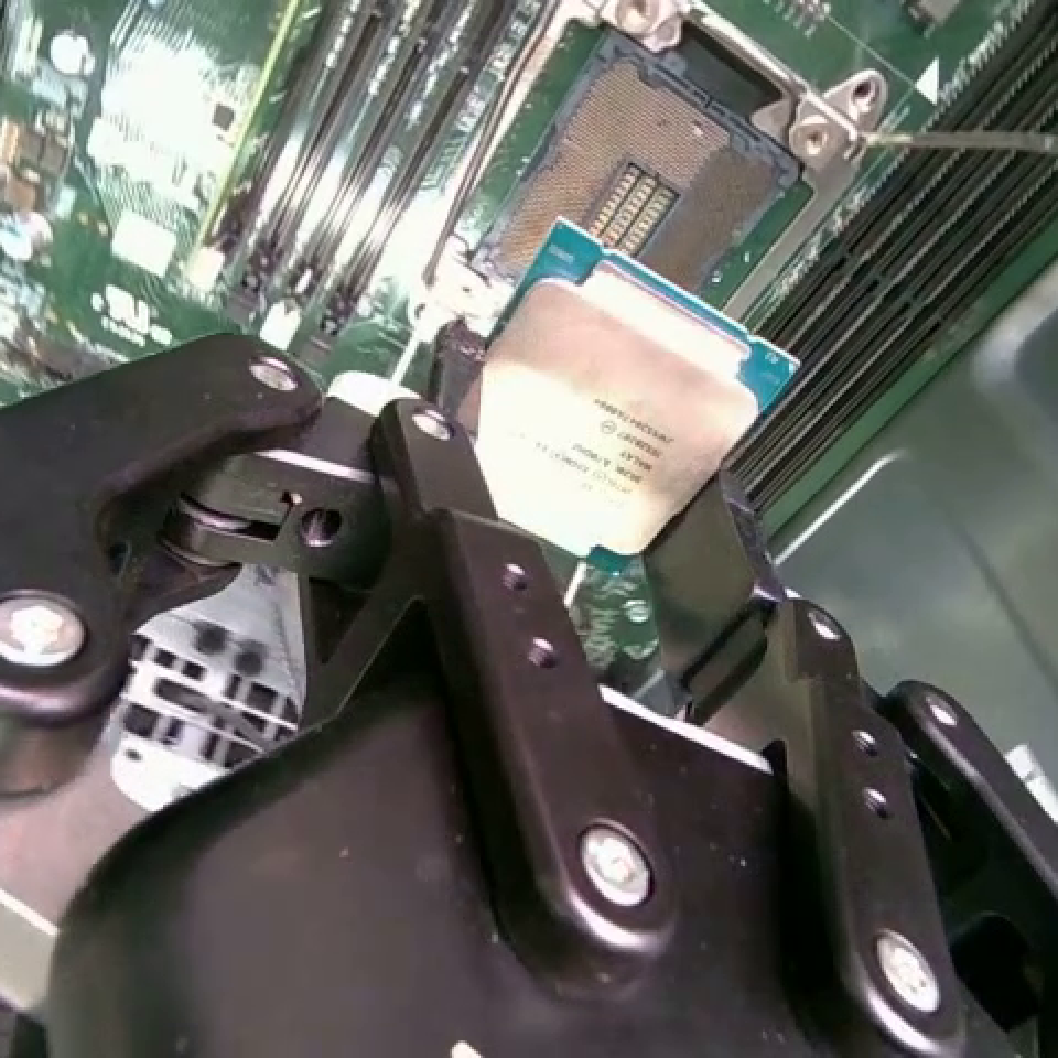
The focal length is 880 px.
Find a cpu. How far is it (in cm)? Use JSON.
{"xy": [631, 430], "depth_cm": 14.4}
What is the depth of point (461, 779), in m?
0.071
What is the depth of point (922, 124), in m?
0.187
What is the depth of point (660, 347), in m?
0.137
